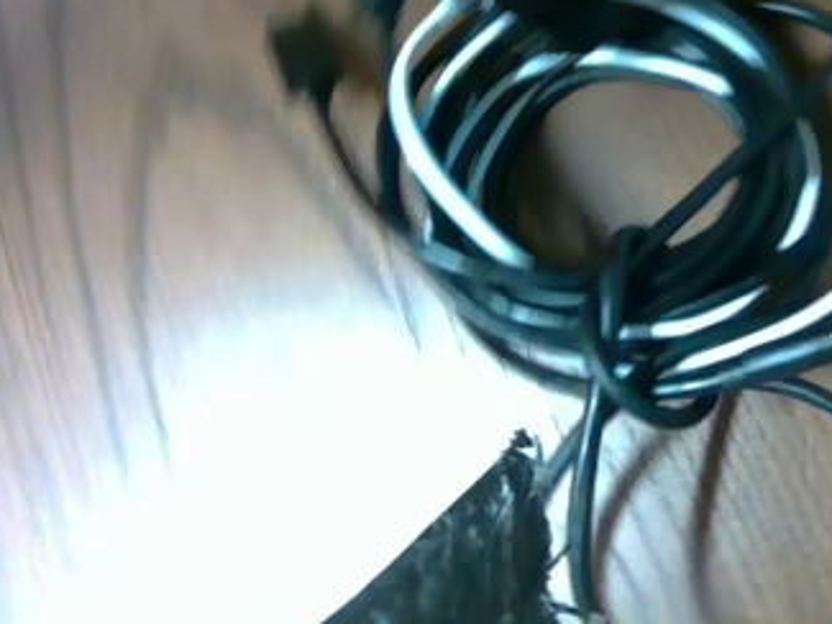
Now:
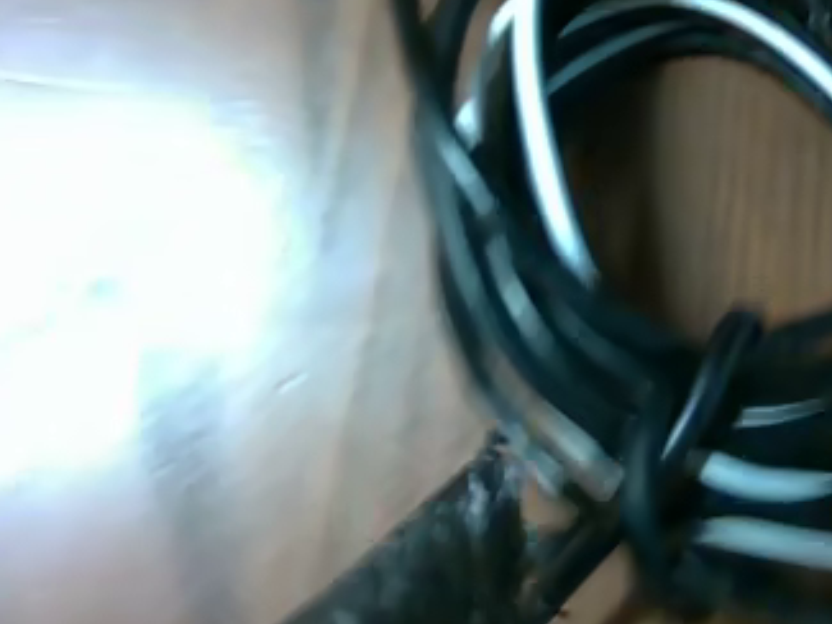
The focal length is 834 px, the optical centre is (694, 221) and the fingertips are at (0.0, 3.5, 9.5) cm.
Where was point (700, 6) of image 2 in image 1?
[530, 72]
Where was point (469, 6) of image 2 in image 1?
[393, 162]
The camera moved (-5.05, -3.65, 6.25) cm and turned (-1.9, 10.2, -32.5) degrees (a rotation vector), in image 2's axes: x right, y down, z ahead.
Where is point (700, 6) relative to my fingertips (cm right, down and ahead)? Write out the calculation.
Same point in image 1: (530, 72)
Lens distortion: small
With the camera's turn undone = (530, 72) rotated by (1.9, -10.2, 32.5) degrees = (497, -73)
Parallax in x = 497 - 700 = -203 px
Pixels from centre = 497 - 694 = -197 px
Depth = (focal length · move right - pixels from centre · move ahead) / parallax = (834 · (-5.05) - (-197) · 6.25) / (-203) = (-4211.7 - (-1231.25)) / (-203) = -2980.45 / (-203) = 14.7 cm
Right of the camera = (x - centre x) · depth / focal length = (700 - 694) · 14.7 / 834 = 0.1 cm
Down from the camera = (y - centre y) · depth / focal length = (6 - 221) · 14.7 / 834 = -3.8 cm
Offset = (right, down, depth) - fingertips = (0.1, -3.8, 14.7) - (0.0, 3.5, 9.5) = (0.1, -7.3, 5.2) cm
If I closed now, would that point be between the fingertips? no
